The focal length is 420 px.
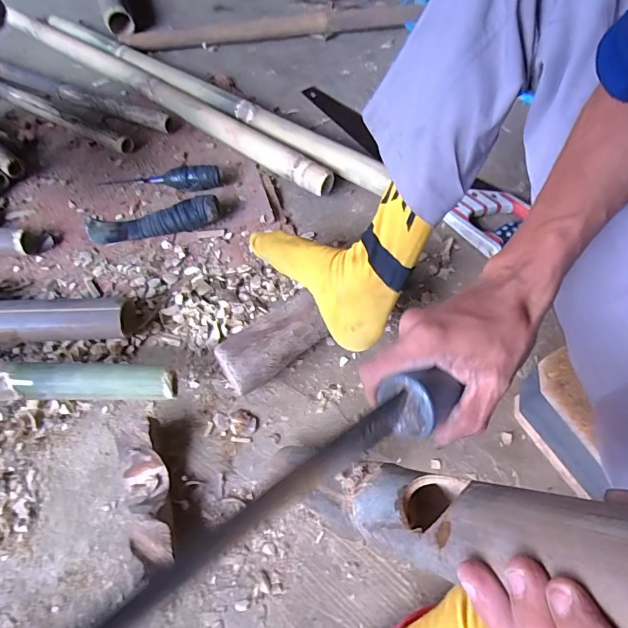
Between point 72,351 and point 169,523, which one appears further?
point 72,351

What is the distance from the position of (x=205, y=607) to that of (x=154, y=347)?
298mm

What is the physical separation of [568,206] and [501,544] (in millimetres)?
214

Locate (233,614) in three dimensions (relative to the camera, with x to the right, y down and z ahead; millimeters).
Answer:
(-79, 296, 411)

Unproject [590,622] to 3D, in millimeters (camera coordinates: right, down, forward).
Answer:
(84, 94, 127)

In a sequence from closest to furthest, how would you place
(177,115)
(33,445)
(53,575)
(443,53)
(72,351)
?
(443,53), (53,575), (33,445), (72,351), (177,115)

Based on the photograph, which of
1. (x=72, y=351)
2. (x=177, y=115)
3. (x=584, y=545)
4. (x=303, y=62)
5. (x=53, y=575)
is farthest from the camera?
(x=303, y=62)

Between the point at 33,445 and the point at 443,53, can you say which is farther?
the point at 33,445

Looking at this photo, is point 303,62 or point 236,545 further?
point 303,62

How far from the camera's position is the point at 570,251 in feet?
0.864

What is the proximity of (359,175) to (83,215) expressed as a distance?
1.405ft

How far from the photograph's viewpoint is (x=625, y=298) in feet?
1.089

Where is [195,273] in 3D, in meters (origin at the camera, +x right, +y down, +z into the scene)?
(-0.167, -0.057, 0.593)

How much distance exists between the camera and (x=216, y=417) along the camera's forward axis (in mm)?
504

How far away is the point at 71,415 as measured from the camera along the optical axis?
0.498m

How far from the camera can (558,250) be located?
0.861 feet

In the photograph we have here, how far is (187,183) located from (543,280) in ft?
1.799

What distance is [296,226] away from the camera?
0.648m

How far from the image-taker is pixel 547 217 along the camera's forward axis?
27.7 centimetres

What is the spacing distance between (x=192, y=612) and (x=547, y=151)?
0.533 meters

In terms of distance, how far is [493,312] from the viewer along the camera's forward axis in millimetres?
257

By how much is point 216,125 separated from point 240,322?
35.7cm

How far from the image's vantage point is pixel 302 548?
44.4 cm
